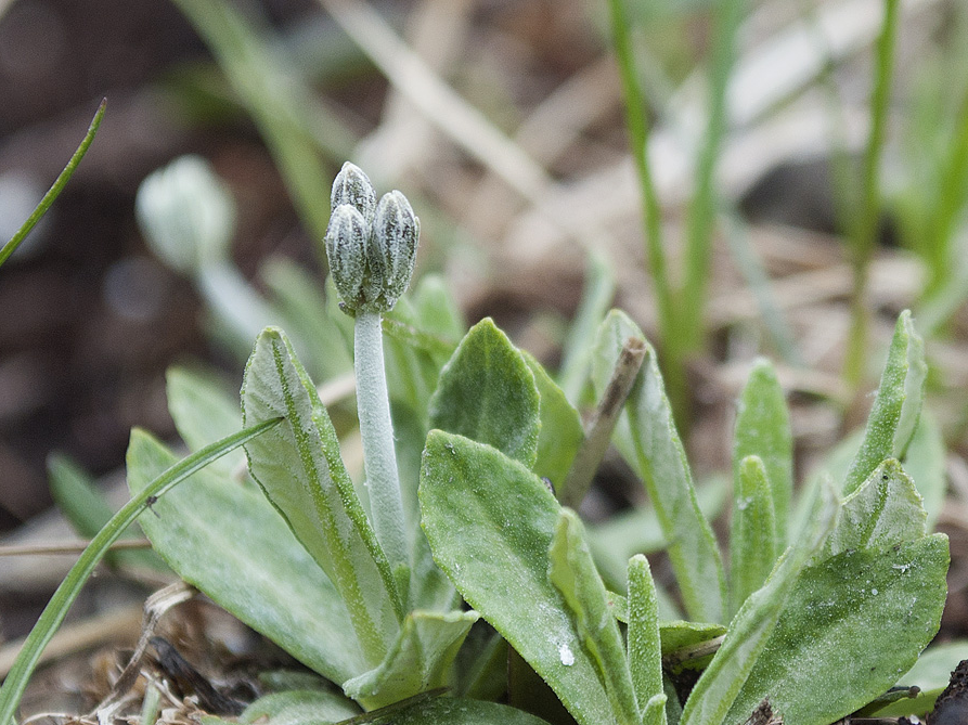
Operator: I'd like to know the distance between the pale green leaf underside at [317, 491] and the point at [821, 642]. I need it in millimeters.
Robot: 49
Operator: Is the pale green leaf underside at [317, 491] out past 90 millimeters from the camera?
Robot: yes
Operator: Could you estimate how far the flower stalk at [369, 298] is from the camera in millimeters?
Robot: 133
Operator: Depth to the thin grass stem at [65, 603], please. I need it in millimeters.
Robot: 135
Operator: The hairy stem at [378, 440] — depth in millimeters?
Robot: 139
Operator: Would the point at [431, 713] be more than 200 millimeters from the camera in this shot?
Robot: no
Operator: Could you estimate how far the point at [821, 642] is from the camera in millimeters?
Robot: 142
